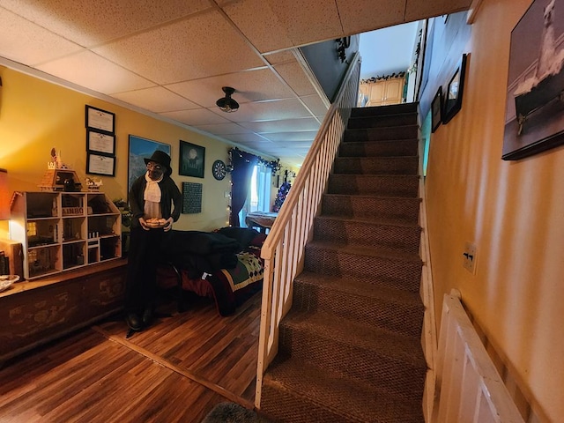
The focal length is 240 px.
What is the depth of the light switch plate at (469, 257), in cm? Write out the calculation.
Endpoints: (471, 243), (469, 271)
Actual size ≈ 11.0 cm
Size in pixels = √((471 − 469)² + (271 − 243)²) = 28 px
Depth = focal length × actual size ÷ size in pixels = 240 × 11.0 ÷ 28 = 94.3 cm
